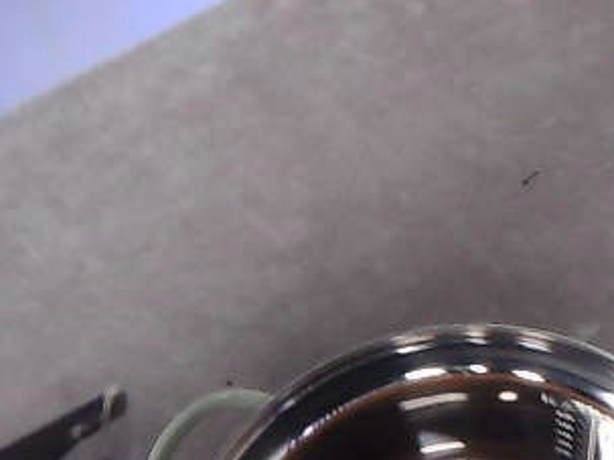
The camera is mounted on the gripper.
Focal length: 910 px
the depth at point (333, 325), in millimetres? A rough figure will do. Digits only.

575

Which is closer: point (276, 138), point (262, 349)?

point (262, 349)

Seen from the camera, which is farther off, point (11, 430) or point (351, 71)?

point (351, 71)

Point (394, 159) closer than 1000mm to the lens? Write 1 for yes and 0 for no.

1

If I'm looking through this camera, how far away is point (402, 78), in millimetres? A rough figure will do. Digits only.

710

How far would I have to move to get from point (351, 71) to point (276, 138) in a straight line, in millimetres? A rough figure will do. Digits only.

87

